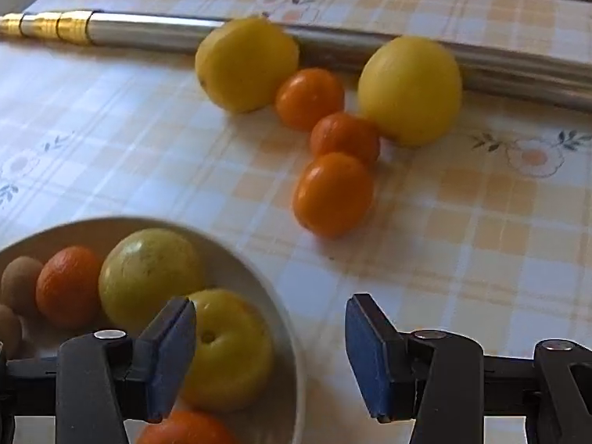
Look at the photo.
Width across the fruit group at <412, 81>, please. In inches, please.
2.2 in.
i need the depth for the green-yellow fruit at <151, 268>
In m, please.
0.229 m.
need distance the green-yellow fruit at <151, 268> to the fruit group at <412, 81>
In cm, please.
15.5 cm.
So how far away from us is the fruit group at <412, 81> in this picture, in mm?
284 mm.
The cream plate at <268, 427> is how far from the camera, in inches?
7.7 in.
